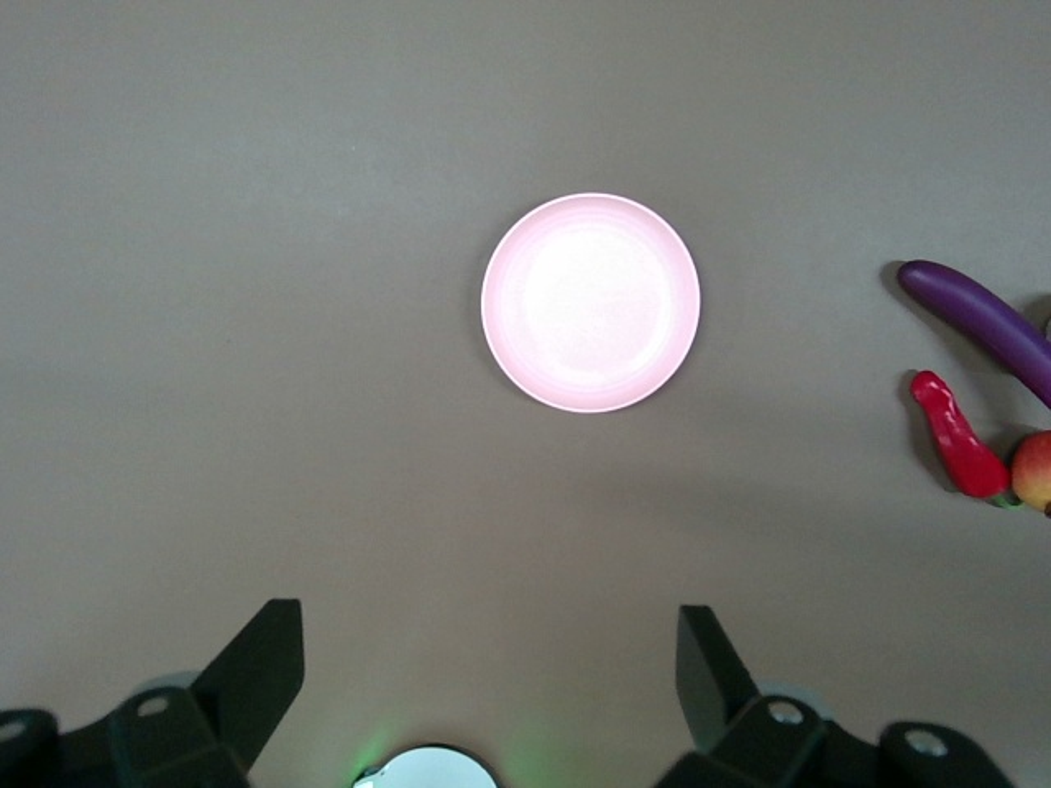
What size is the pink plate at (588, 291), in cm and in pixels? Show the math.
True size ≈ 19.9 cm
Edge pixels: (481, 302), (700, 302)
Size in pixels = 700 - 481 = 219 px
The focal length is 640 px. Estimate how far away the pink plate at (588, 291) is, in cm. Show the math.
Depth = focal length * true size / size in pixels = 640 * 19.9 / 219 = 58.2 cm
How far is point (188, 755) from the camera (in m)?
0.088
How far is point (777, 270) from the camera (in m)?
0.590
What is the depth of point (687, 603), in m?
0.653
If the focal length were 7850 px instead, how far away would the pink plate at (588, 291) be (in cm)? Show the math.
Depth = focal length * true size / size in pixels = 7850 * 19.9 / 219 = 713.3 cm
